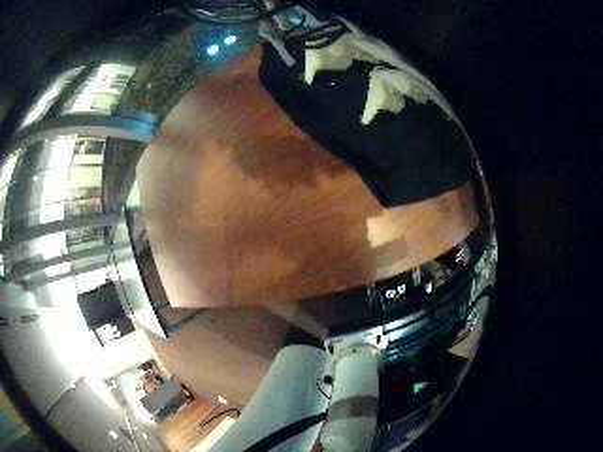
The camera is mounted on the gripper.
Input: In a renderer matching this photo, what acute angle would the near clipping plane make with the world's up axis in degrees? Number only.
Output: 82
